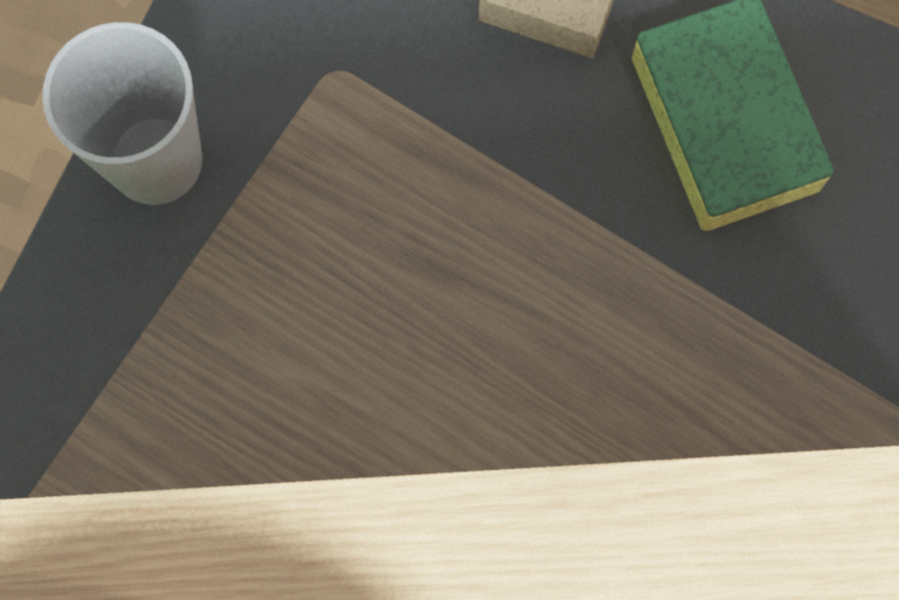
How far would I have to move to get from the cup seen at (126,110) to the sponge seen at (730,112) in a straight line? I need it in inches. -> It comes to 12.5 inches.
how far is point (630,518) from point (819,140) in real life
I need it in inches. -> That's roughly 18.4 inches.
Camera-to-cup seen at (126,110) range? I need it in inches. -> Looks like 34.2 inches.
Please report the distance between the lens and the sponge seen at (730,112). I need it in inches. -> 33.7 inches, roughly.
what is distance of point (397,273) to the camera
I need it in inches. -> 34.2 inches from the camera.
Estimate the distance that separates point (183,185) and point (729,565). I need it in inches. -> 19.7 inches
